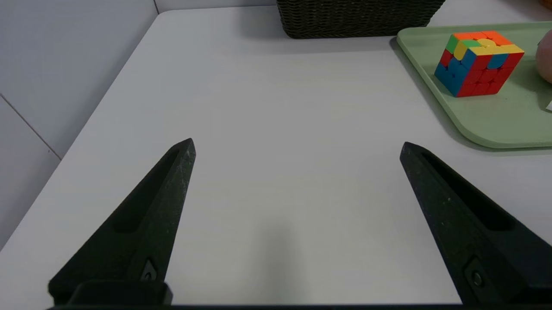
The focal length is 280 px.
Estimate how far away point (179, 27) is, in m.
0.510
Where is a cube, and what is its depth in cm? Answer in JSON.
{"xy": [478, 62], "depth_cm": 30.2}
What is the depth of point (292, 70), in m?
0.395
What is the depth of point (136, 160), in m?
0.288
